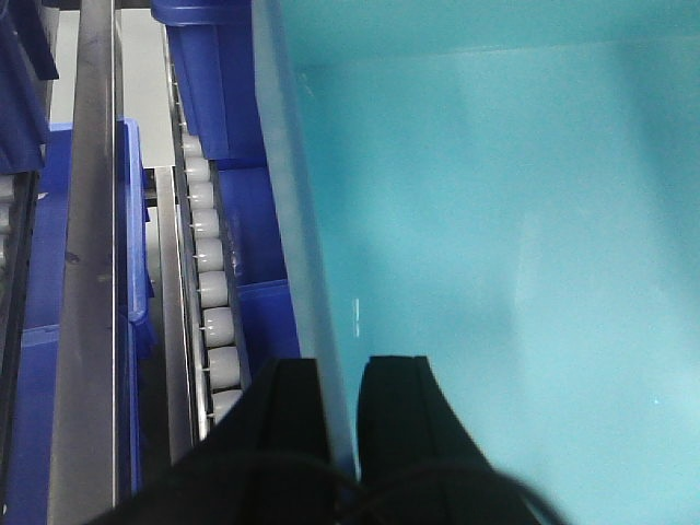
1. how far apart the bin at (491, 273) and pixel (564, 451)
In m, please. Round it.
0.07
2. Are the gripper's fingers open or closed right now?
The gripper is slightly open, with a narrow gap between its fingers.
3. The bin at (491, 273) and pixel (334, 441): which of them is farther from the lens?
bin at (491, 273)
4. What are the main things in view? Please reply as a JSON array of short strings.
["teal bin", "dark blue bins", "white rollers", "metal rails", "black gripper fingers"]
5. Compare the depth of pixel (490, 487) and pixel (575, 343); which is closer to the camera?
pixel (490, 487)
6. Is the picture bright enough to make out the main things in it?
Yes, it's well lit
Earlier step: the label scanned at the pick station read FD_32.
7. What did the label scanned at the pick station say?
FD_32
